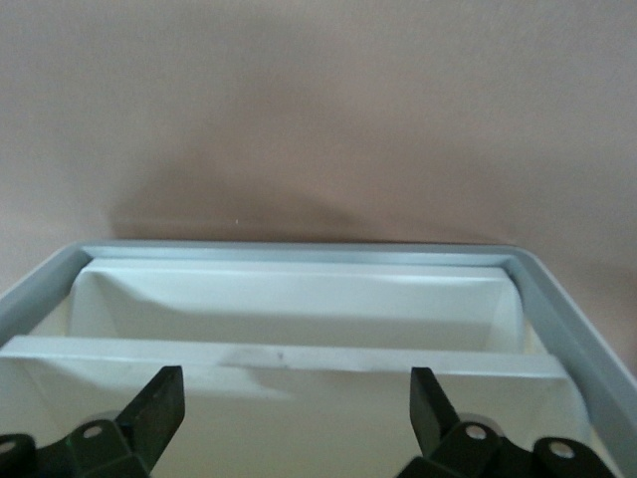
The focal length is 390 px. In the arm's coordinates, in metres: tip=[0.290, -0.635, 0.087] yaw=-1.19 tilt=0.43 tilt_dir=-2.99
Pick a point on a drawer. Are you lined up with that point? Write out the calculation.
Drawer: pixel (300, 300)
Going straight down, the gripper lands at: (298, 381)
Offset right in the image ≈ -0.009 m
Offset up in the image ≈ -0.005 m, ignoring height (the point only appears above the landing spot because of the viewpoint)
Image right, in the arm's axes = (cos(yaw), sin(yaw)) = (cos(-1.19), sin(-1.19)) = (0.372, -0.928)
Image up, in the arm's axes = (-sin(yaw), cos(yaw)) = (0.928, 0.372)
Move = offset right * image right + offset up * image up = -0.009 * (0.372, -0.928) + (-0.005) * (0.928, 0.372) = (-0.008, 0.006) m
Goal = tip + move = (0.290, -0.635) + (-0.008, 0.006) = (0.282, -0.629) m
Distance to move = sqrt((-0.008)^2 + 0.006^2) = 0.010 m
Lined up (within 0.02 m)? 0.010 < 0.02, so yes
